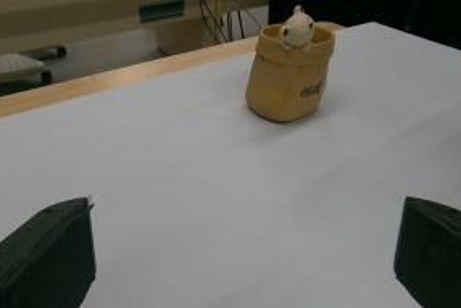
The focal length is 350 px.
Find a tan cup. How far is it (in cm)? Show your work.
Position in the image: (287, 81)
Edges: (253, 64), (324, 79)
Span in pixels = sqrt((324 - 253)^2 + (79 - 64)^2) = 73 px
Physical span ≈ 7.2 cm
Distance = focal length * physical span / span in pixels = 350 * 7.2 / 73 = 34.5 cm
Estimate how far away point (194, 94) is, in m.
0.405
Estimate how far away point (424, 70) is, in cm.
46.9
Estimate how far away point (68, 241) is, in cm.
7.9
